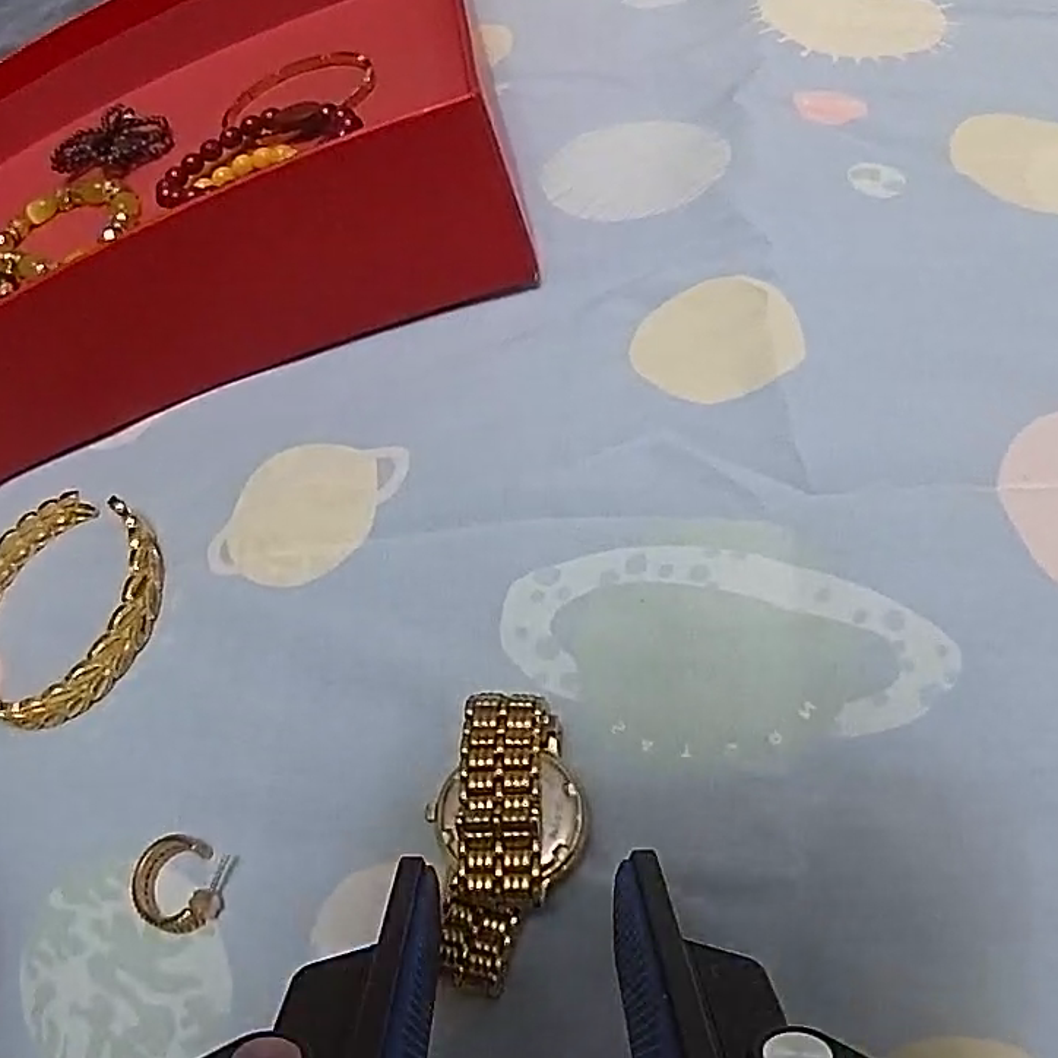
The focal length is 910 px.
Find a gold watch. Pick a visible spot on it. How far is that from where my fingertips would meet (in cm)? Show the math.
Where the fingertips would meet: pixel (530, 915), depth ≈ 12.9 cm
Gold watch: pixel (512, 838), depth ≈ 12.7 cm
Ahead = object depth − fingertip depth = 12.7 − 12.9 = -0.2 cm
Right of the fingertips ≈ -0.3 cm
Down from the fingertips ≈ -1.2 cm
Total distance = √(ahead² + right² + down²) = √((-0.2)² + (-0.3)² + (-1.2)²) = 1.3 cm
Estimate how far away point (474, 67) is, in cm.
15.0
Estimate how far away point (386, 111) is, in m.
0.242
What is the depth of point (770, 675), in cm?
13.6
